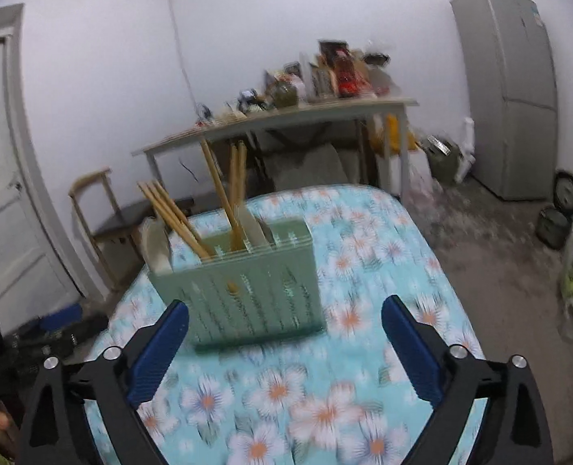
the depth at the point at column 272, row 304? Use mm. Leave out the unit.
271
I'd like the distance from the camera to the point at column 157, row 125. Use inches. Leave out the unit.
67.6
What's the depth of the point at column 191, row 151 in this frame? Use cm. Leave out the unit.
186.7
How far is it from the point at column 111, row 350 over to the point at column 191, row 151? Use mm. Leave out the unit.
2063
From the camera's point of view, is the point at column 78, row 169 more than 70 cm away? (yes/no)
Yes
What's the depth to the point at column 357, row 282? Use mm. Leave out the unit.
355
